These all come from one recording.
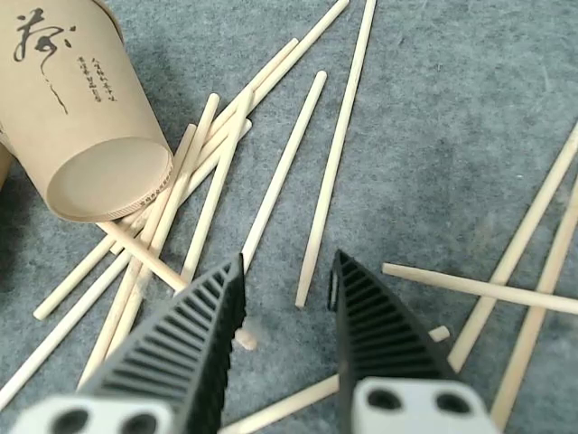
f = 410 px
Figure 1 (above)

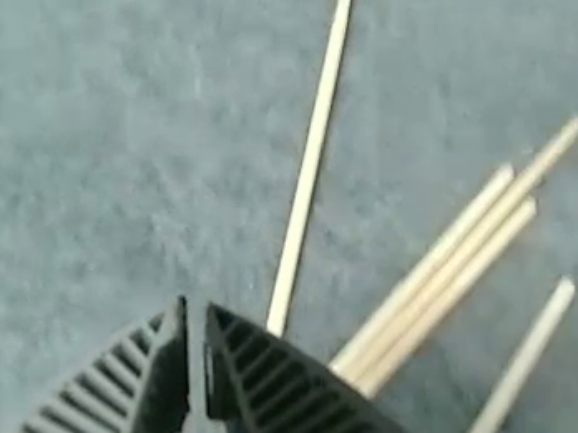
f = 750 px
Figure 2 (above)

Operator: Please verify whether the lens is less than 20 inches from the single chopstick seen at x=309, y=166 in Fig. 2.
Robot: Yes
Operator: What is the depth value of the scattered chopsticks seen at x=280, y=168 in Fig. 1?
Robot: 7.9 inches
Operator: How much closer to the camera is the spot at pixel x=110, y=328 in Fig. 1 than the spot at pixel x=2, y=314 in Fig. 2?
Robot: 2.6 inches
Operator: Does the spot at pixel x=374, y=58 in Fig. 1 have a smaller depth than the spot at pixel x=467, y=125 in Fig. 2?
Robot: Yes
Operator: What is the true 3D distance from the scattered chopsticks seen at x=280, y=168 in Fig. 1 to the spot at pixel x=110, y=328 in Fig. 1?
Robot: 4.1 inches
